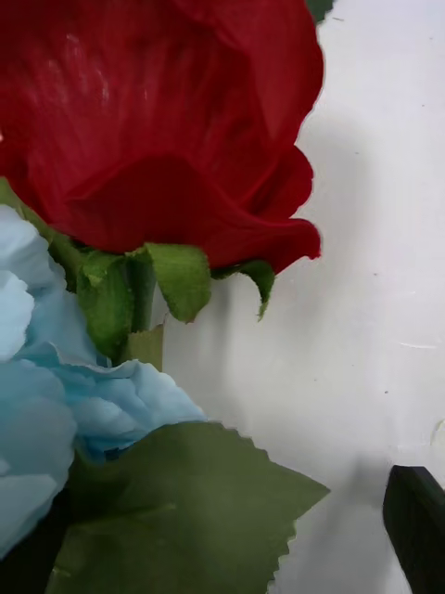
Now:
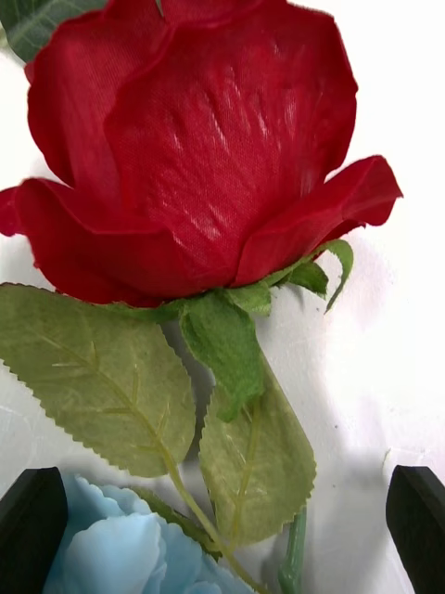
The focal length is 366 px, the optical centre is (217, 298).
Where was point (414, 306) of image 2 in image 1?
out of view
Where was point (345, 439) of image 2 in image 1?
[395, 405]
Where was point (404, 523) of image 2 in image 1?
on the gripper
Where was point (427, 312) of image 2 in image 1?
out of view
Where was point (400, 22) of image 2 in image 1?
out of view
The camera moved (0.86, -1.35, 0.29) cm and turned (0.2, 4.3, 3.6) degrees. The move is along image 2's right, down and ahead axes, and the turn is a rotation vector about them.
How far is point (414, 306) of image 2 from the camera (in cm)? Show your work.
Same point in image 1: out of view, so can't triangulate
Depth ≈ 11.8 cm
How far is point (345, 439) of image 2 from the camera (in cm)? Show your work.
Same point in image 1: (395, 405)
Lens distortion: small
With the camera's turn undone = (395, 405) rotated by (-0.2, -4.3, -3.6) degrees = (368, 393)
Parallax in y = 393 - 439 = -46 px
Pixels from centre = 393 - 298 = 95 px
Depth = (focal length × move down - pixels from centre × move ahead) / parallax = (366 × (-1.35) - 95 × 0.29) / (-46) = (-494.1 - 27.55) / (-46) = -521.65 / (-46) = 11.3 cm
